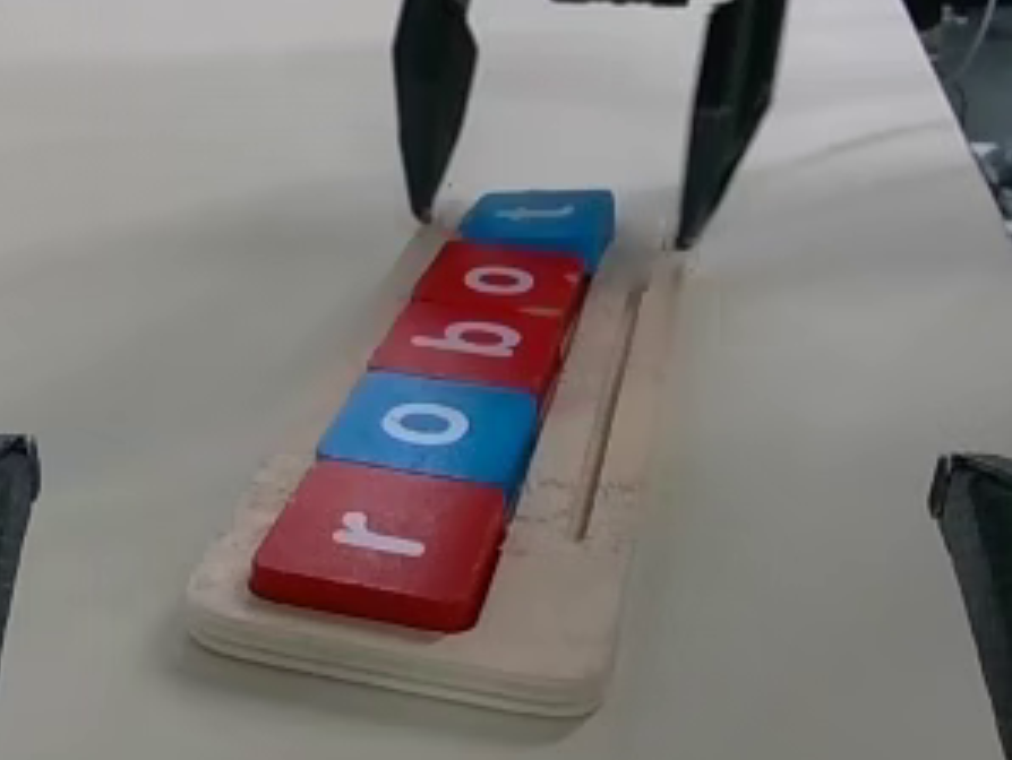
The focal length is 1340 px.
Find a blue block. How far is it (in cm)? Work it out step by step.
Position in the image: (412, 425)
Opposite edges: (345, 408), (531, 448)
Span in pixels = √((531 − 345)² + (448 − 408)²) = 190 px
Physical span ≈ 3.2 cm
Depth = focal length × physical span ÷ span in pixels = 1340 × 3.2 ÷ 190 = 22.6 cm
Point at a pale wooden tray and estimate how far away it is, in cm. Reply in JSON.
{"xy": [534, 656], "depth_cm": 17.5}
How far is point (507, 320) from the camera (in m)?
0.26
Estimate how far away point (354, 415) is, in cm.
22.2
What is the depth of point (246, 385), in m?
0.26
